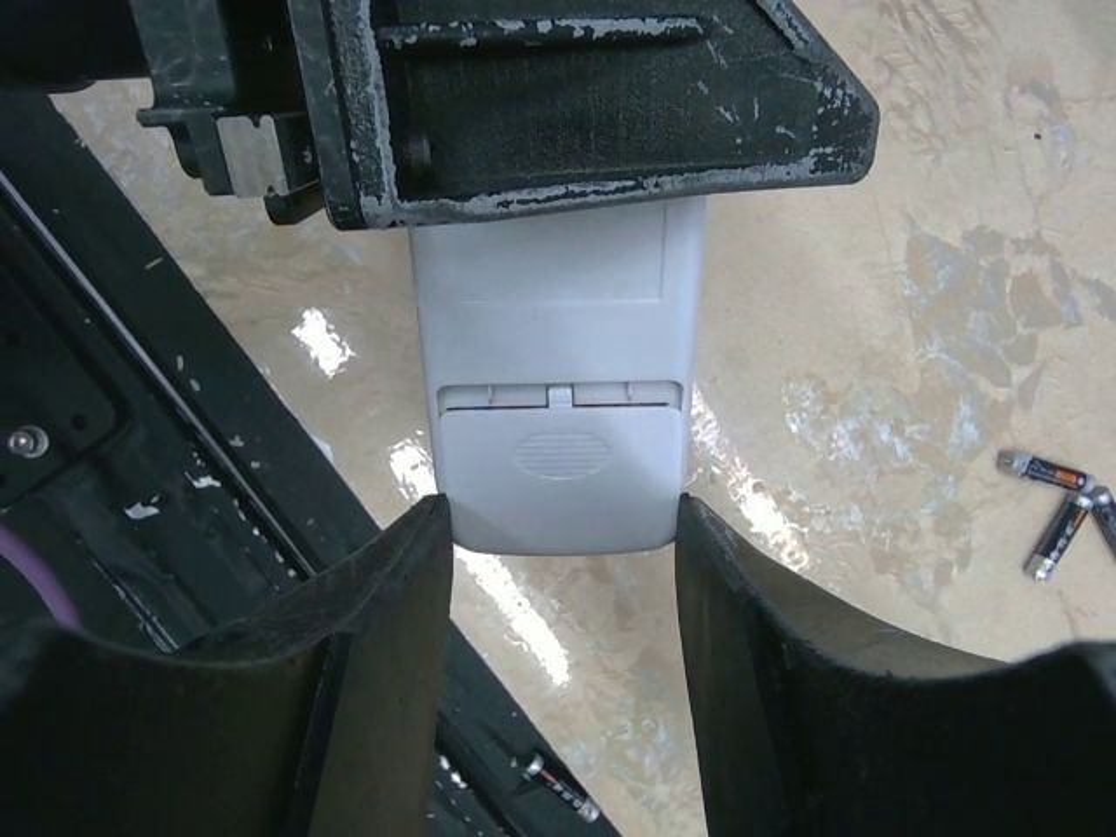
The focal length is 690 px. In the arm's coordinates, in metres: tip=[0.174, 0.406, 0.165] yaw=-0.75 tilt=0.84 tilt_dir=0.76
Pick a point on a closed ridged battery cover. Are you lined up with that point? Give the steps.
Closed ridged battery cover: at (562, 457)
Where the gripper would land, going straight down: (565, 511)
Gap right in the picture ~ -0.001 m
Gap up in the picture ~ 0.013 m
Picture right, in the arm's axes = (cos(yaw), sin(yaw)) = (cos(-0.75), sin(-0.75)) = (0.732, -0.682)
Picture up, in the arm's axes = (-sin(yaw), cos(yaw)) = (0.682, 0.732)
Move = gap right * picture right + gap up * picture up = -0.001 * (0.732, -0.682) + 0.013 * (0.682, 0.732) = (0.008, 0.010) m
Target = tip + move = (0.174, 0.406) + (0.008, 0.010) = (0.182, 0.416) m
Distance to move = sqrt(0.008**2 + 0.010**2) = 0.013 m
Lined up (within 0.02 m)? 0.013 < 0.02, so yes
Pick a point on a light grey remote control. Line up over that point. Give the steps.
Light grey remote control: at (558, 401)
Where the gripper would land, going straight down: (565, 511)
Gap right in the picture ~ -0.002 m
Gap up in the picture ~ 0.024 m
Picture right, in the arm's axes = (cos(yaw), sin(yaw)) = (cos(-0.75), sin(-0.75)) = (0.732, -0.682)
Picture up, in the arm's axes = (-sin(yaw), cos(yaw)) = (0.682, 0.732)
Move = gap right * picture right + gap up * picture up = -0.002 * (0.732, -0.682) + 0.024 * (0.682, 0.732) = (0.015, 0.019) m
Target = tip + move = (0.174, 0.406) + (0.015, 0.019) = (0.189, 0.425) m
Distance to move = sqrt(0.015**2 + 0.019**2) = 0.024 m
Lined up before moving (within 0.02 m)? 0.024 >= 0.02, so no
